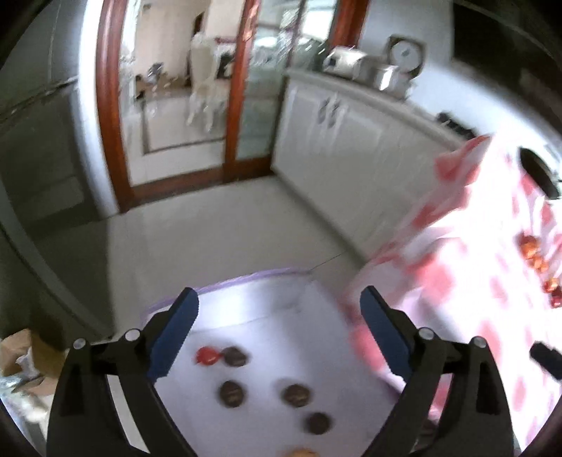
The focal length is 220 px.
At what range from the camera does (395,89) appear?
810 mm

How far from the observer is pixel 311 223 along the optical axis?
1.264m

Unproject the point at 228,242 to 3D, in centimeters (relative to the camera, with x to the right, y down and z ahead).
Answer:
(-25.8, 5.4, 105.9)

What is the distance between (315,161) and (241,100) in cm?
62.1

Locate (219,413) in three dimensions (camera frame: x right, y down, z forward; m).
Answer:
(-0.090, 0.266, 0.224)

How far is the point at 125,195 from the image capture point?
43.39 inches

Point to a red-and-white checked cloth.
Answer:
(474, 266)

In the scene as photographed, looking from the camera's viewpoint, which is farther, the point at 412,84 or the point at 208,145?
the point at 208,145

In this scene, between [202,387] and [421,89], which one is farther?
[421,89]

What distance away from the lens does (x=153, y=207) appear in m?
1.141

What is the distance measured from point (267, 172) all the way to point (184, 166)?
65.0cm

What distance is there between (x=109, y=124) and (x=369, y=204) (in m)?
1.381

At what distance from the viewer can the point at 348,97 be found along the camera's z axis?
2.594 ft

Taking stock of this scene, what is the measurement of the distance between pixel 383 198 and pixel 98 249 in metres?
1.401

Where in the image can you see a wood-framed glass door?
(239, 88)

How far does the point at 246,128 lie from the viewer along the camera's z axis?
136.5 cm

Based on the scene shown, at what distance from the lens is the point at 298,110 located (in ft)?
3.582

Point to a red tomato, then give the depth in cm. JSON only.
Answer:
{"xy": [206, 354], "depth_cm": 28.2}

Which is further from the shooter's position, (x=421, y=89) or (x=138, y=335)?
(x=421, y=89)

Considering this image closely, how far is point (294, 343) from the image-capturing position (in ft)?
1.094
